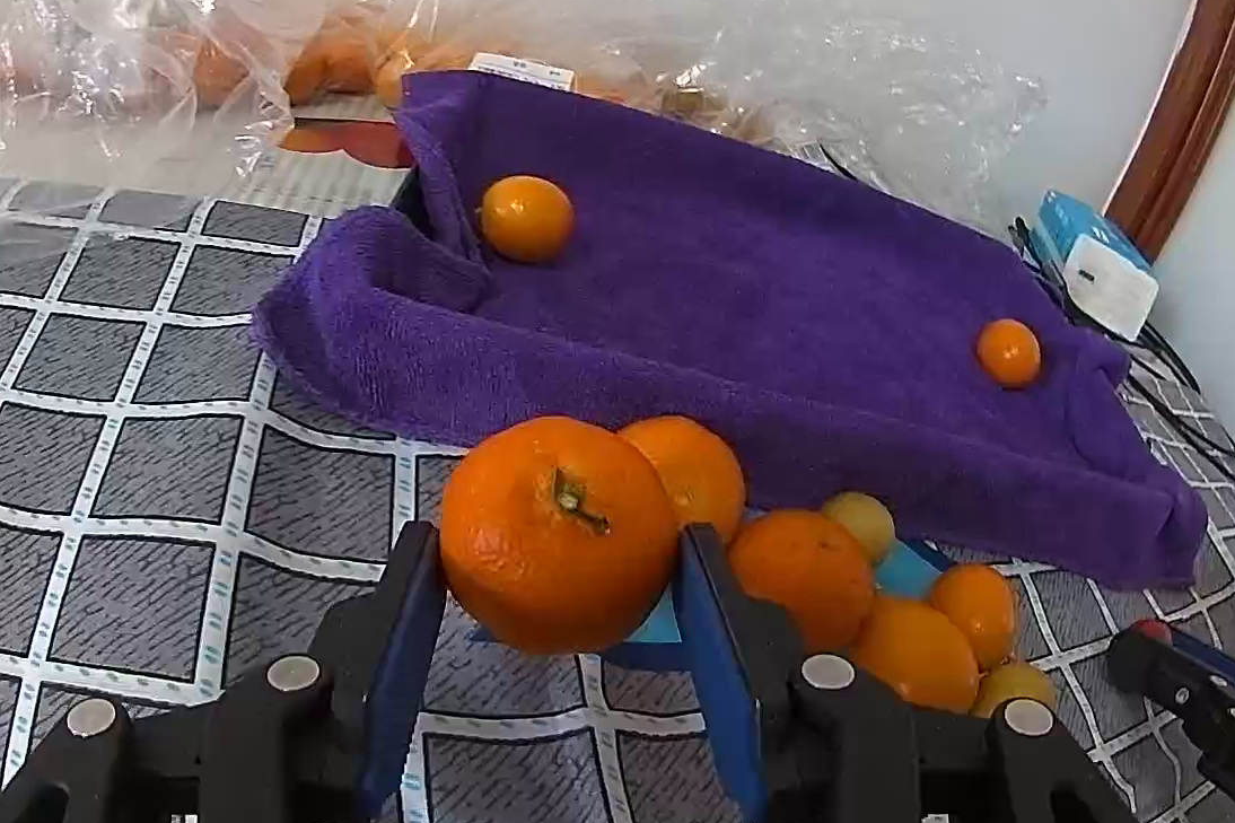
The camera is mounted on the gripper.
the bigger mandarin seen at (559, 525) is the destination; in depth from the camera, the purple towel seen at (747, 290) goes closer
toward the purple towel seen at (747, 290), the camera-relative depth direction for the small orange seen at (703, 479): farther
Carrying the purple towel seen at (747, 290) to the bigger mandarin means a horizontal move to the left in the frame.
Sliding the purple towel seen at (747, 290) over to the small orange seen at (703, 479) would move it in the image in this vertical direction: down.
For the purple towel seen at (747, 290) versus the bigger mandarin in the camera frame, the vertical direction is up.
